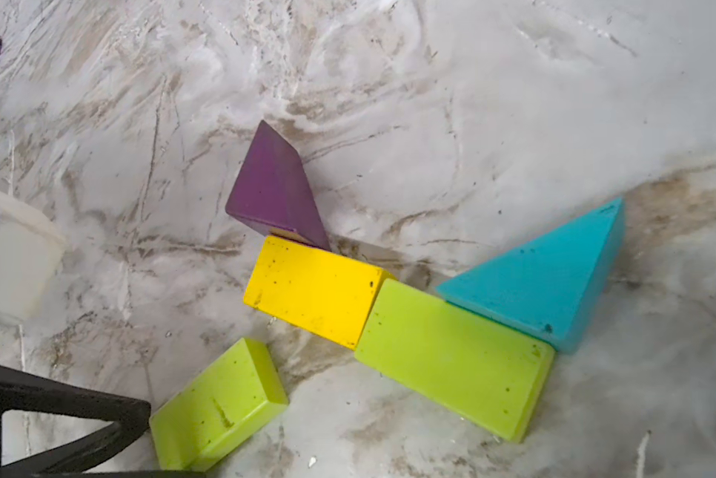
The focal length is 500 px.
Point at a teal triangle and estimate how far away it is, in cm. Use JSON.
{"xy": [537, 289], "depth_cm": 14.0}
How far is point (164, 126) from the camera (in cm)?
29.7
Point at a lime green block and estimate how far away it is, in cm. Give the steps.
Pixel: (477, 366)
Opposite edges: (366, 324), (538, 396)
Size in pixels = √((538 - 366)² + (396 - 324)²) = 186 px
True size ≈ 6.0 cm
Depth = focal length · true size / size in pixels = 500 · 6.0 / 186 = 16.1 cm
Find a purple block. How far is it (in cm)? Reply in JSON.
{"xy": [270, 199], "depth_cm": 19.8}
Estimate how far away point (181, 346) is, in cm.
24.3
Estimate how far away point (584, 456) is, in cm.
14.9
